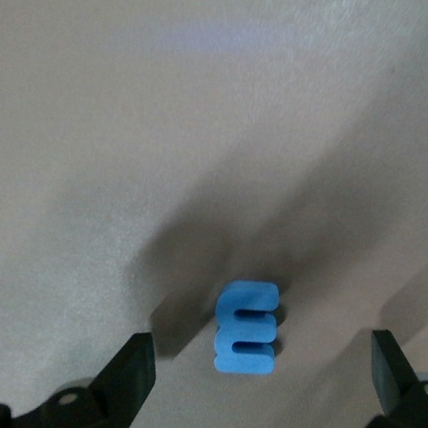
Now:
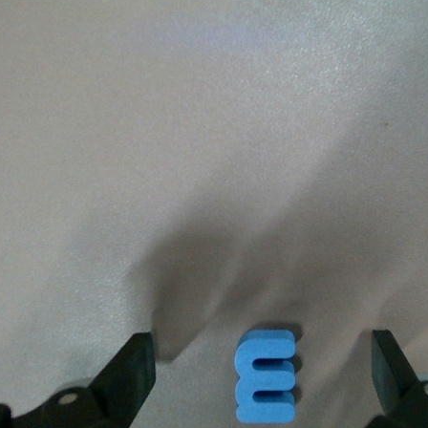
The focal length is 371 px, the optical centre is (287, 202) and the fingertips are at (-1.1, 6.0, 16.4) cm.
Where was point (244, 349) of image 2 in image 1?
[225, 299]
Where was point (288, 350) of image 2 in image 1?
[272, 302]
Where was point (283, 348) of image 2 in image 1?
[266, 300]
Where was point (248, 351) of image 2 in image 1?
[230, 301]
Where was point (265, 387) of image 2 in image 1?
[245, 338]
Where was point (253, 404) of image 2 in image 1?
[232, 354]
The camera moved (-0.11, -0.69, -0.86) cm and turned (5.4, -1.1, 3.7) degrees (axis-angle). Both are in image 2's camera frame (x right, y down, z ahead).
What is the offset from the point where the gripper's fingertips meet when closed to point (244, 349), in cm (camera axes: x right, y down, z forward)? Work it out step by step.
Same point in image 1: (225, 299)
Lens distortion: small
Corrected for the turn = (225, 299) rotated by (-5.4, 1.1, -3.7) degrees = (238, 341)
Disparity in y = 341 − 349 = -8 px, too small to triangulate
Depth by eye ≈ 14.7 cm
Right of the camera = (x − centre x) × depth ÷ focal length = (244 − 287) × 14.7 ÷ 371 = -1.7 cm
Down from the camera = (y − centre y) × depth ÷ focal length = (349 − 202) × 14.7 ÷ 371 = 5.8 cm
Offset = (right, down, depth) − fingertips = (-1.7, 5.8, 14.7) − (-1.1, 6.0, 16.4) = (-0.6, -0.2, -1.7) cm
Would the fingertips close on that exact spot? yes
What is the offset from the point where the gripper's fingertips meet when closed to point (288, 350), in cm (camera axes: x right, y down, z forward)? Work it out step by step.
Same point in image 1: (272, 302)
Lens distortion: small
Corrected for the turn = (272, 302) rotated by (-5.4, 1.1, -3.7) degrees = (287, 341)
Disparity in y = 341 − 350 = -9 px, too small to triangulate
Depth by eye ≈ 14.6 cm
Right of the camera = (x − centre x) × depth ÷ focal length = (288 − 287) × 14.6 ÷ 371 = 0.0 cm
Down from the camera = (y − centre y) × depth ÷ focal length = (350 − 202) × 14.6 ÷ 371 = 5.8 cm
Offset = (right, down, depth) − fingertips = (0.0, 5.8, 14.6) − (-1.1, 6.0, 16.4) = (1.1, -0.2, -1.8) cm
Would the fingertips close on that exact spot? yes
